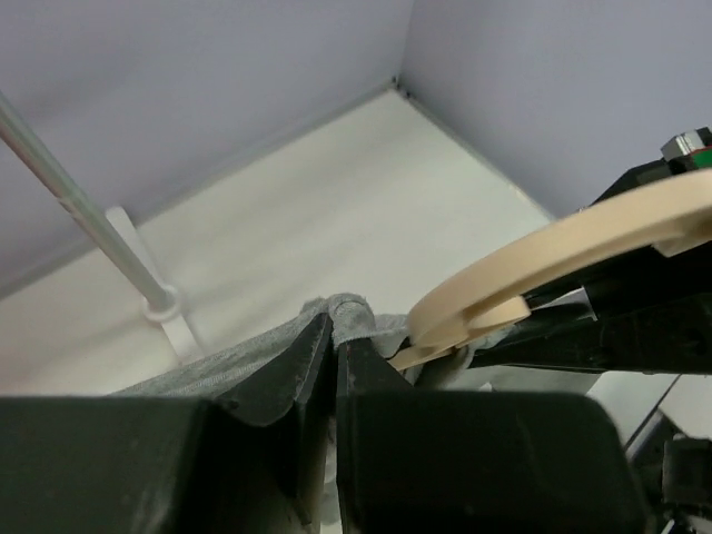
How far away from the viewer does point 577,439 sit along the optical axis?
0.105ft

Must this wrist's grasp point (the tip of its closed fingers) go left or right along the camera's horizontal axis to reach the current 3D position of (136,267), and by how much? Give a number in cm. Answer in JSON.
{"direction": "left", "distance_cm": 24.1}

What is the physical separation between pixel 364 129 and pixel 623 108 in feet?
1.375

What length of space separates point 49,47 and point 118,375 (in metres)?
0.393

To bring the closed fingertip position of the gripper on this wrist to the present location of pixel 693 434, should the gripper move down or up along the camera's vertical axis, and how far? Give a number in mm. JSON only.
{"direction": "down", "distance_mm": 204}

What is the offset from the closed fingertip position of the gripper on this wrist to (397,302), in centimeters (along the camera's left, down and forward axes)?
(-7.4, 2.6, 50.5)

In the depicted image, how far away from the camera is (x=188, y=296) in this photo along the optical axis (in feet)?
2.072

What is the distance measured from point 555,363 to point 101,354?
59.3 cm

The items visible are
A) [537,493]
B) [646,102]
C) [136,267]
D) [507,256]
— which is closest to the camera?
[537,493]

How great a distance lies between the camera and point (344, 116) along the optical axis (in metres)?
0.832

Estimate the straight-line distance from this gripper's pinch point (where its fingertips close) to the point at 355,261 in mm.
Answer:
532

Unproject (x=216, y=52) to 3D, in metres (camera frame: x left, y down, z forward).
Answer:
(0.186, -0.304, 0.593)

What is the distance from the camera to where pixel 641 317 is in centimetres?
13.7

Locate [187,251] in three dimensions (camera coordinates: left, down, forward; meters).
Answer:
(0.252, -0.033, 0.666)

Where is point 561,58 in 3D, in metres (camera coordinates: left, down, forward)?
(-0.307, -0.315, 0.629)

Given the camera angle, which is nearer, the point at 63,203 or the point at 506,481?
the point at 506,481

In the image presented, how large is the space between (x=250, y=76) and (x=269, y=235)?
0.244 m

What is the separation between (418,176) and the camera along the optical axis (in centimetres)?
77.4

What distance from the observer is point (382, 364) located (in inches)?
3.86

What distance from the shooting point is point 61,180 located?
35.1 centimetres

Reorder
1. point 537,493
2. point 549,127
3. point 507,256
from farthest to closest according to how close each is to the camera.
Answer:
point 549,127, point 507,256, point 537,493

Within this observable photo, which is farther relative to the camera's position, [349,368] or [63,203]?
[63,203]

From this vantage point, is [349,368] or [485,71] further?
[485,71]

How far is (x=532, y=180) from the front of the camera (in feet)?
2.601

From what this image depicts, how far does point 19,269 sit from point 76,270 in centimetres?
7.7

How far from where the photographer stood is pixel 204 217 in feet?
2.291

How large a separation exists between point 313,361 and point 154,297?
1.720 feet
